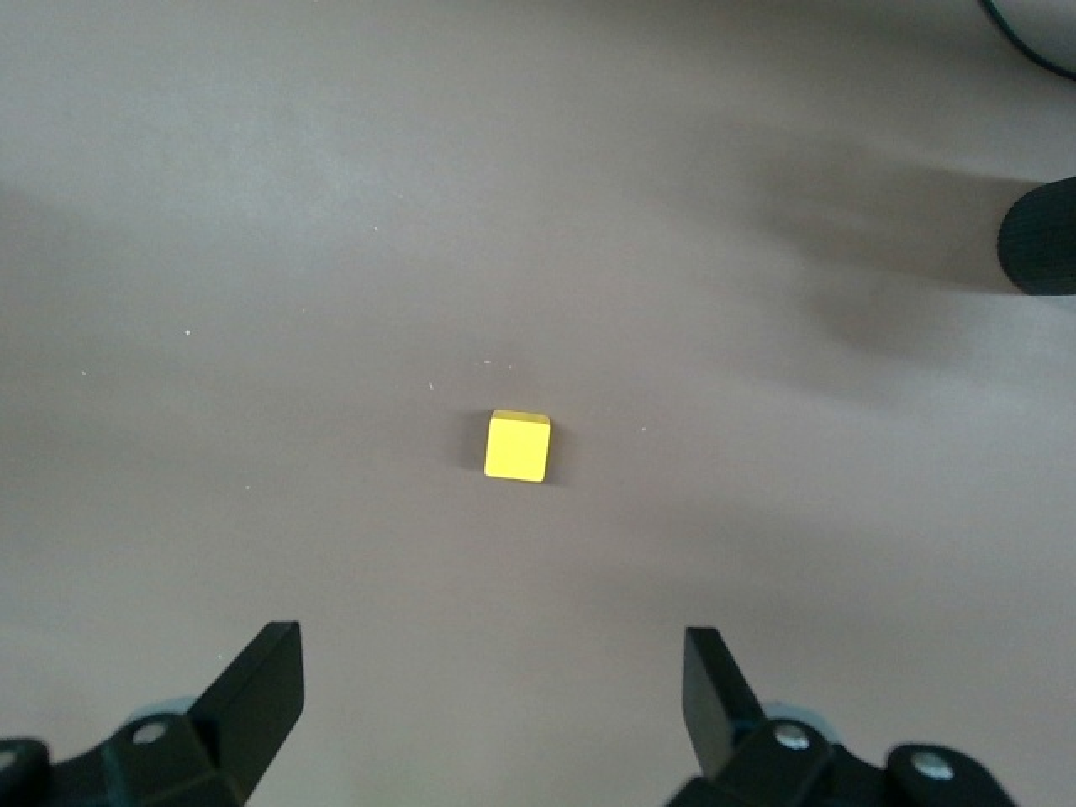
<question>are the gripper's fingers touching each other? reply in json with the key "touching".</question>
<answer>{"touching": false}</answer>
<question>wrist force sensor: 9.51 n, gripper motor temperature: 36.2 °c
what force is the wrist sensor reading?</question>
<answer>the wrist force sensor reads 9.51 n.</answer>
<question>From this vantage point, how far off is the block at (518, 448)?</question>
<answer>Estimated at 0.531 m.</answer>
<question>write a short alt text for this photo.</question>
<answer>a small yellow block sits on a plain grey surface in front of an open black gripper.</answer>
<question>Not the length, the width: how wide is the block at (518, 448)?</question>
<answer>Roughly 0.052 m.</answer>
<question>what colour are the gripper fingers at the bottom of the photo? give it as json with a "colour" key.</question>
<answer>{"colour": "black"}</answer>
